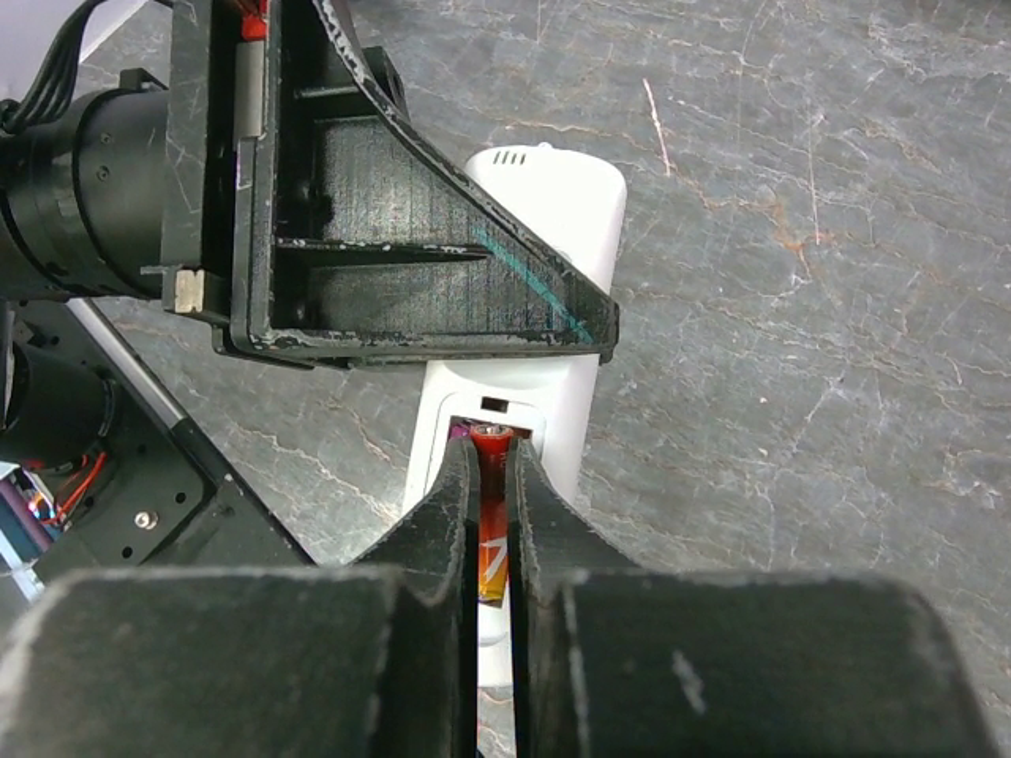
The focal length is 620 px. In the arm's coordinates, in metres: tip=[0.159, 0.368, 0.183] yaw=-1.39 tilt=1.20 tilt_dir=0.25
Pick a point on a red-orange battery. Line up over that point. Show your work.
Red-orange battery: at (493, 438)
Spot straight below the gripper: (493, 455)
Gap right in the picture ≈ 0.002 m
Gap up in the picture ≈ 0.003 m
Picture right, in the arm's axes = (cos(yaw), sin(yaw)) = (cos(-1.39), sin(-1.39)) = (0.180, -0.984)
Picture up, in the arm's axes = (-sin(yaw), cos(yaw)) = (0.984, 0.180)
Move = gap right × picture right + gap up × picture up = 0.002 × (0.180, -0.984) + 0.003 × (0.984, 0.180) = (0.003, -0.001) m
New position = tip + move = (0.159, 0.368) + (0.003, -0.001) = (0.162, 0.367) m
Length of the move = √(0.003² + (-0.001)²) = 0.003 m
Lined up to begin with (within 0.02 m)? 0.003 < 0.02, so yes
